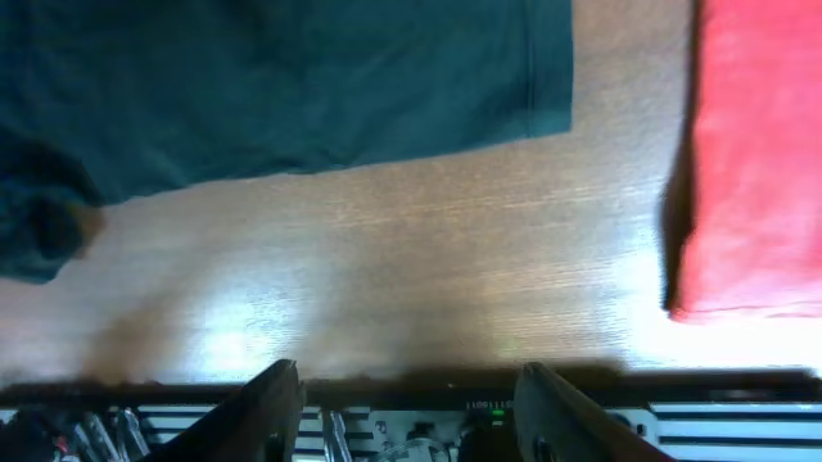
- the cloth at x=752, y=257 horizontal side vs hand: Right.
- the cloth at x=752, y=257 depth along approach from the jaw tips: 12.4 cm.
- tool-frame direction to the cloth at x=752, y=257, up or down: Down.
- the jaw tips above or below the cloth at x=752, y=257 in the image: Below.
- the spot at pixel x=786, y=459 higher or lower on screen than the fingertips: Lower.
